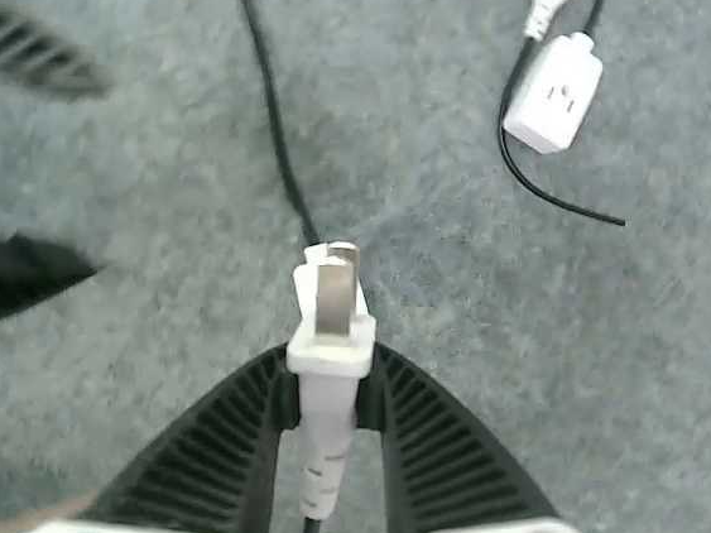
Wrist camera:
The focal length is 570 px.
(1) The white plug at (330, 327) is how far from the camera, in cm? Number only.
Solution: 11.0
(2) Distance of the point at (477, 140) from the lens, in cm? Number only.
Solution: 29.0
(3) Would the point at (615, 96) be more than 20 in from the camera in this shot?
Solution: No
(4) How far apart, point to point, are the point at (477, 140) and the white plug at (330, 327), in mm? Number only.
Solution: 207
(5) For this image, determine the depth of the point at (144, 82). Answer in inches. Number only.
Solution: 10.3
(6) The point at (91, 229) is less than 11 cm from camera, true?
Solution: No
